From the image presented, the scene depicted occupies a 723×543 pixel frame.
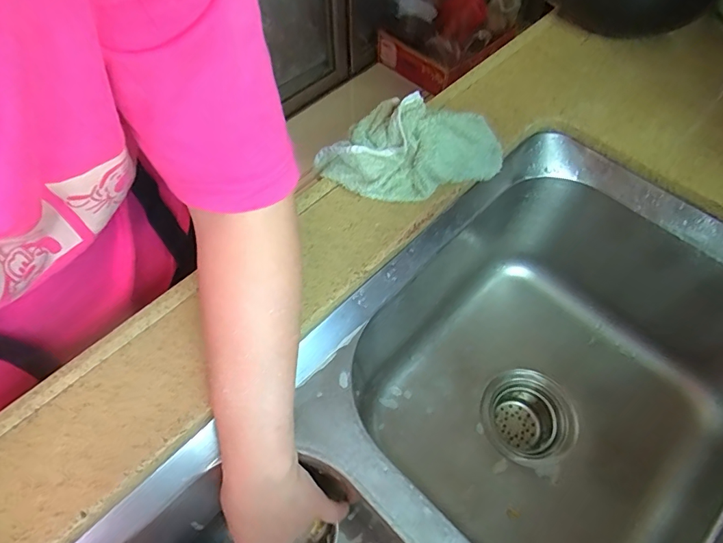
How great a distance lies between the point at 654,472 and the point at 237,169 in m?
0.516

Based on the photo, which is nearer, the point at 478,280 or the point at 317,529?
the point at 317,529

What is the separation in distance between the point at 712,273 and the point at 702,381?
0.410ft

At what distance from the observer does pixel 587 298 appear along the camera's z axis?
1.835ft

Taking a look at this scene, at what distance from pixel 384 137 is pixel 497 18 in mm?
1565

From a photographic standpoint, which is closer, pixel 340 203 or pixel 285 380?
pixel 285 380

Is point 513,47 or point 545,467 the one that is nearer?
point 545,467

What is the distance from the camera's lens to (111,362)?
1.095 feet

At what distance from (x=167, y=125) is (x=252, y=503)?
9.86 inches

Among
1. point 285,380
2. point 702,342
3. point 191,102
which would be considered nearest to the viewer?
point 191,102

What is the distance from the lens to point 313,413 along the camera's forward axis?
1.159ft

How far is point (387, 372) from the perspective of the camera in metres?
0.516

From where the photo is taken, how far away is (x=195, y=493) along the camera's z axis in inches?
14.24

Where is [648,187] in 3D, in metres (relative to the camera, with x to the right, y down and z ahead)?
(0.285, -0.083, 0.449)

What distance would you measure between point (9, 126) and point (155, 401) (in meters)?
0.207

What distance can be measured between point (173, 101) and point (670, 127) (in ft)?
1.568

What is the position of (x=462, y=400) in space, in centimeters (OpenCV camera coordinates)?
(11.8, 15.1, 53.0)

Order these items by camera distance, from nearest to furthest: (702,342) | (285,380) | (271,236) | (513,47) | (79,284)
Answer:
(271,236) → (285,380) → (79,284) → (702,342) → (513,47)

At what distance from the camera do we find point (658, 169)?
1.474ft

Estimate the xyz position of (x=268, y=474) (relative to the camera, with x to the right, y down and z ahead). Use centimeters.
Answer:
(-6.3, 13.8, 30.9)

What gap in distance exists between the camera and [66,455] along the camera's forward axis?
0.300 meters

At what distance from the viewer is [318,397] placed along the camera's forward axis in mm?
360

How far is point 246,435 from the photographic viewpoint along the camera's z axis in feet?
0.968
